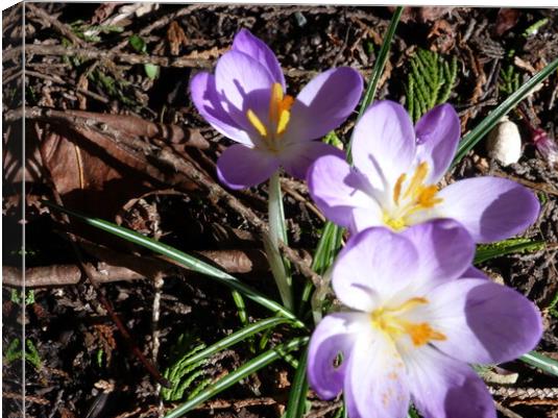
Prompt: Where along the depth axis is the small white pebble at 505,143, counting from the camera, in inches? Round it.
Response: It's 15 in away.

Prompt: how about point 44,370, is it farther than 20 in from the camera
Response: no

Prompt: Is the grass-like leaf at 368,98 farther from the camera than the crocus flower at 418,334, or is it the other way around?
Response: The grass-like leaf is farther.

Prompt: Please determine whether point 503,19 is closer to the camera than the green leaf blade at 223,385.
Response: no

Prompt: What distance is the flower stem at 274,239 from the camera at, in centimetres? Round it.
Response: About 32 cm.

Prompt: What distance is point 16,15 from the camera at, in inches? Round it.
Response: Roughly 12 in from the viewpoint.

